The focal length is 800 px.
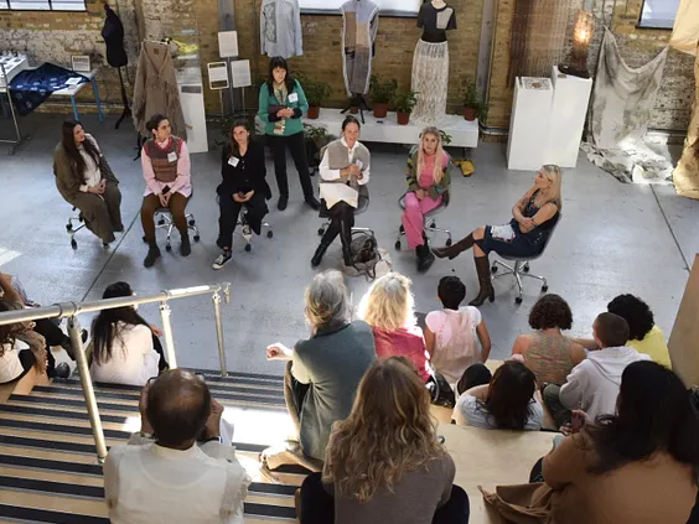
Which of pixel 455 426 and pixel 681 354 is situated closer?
pixel 455 426

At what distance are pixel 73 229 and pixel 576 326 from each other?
4.46 meters

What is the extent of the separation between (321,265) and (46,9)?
16.1 feet

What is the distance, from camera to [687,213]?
7.74 m

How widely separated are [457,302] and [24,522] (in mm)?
2999

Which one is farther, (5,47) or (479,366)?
(5,47)

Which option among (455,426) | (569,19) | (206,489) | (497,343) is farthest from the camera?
(569,19)

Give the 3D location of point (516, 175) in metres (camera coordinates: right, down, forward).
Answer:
(1.74, -0.91, 8.46)

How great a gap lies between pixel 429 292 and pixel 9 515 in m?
4.34

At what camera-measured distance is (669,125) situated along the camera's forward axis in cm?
905

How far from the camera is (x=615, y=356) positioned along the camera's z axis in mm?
3974

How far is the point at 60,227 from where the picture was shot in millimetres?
7397

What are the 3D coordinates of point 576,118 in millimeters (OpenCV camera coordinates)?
(2328, -1474, 8324)

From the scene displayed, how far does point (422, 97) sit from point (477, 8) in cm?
110

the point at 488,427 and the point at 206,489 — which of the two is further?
the point at 488,427

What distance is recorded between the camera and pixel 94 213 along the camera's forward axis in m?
6.87

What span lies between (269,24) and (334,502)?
6.74 m

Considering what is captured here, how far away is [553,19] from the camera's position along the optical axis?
831cm

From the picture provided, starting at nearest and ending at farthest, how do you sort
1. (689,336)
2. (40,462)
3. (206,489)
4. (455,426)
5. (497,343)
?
(206,489) → (40,462) → (455,426) → (689,336) → (497,343)

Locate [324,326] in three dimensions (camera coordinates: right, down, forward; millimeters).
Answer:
(-111, 281, 3505)

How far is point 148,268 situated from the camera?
6.86m

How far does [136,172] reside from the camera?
8.34 metres

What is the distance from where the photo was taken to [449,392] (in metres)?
4.71
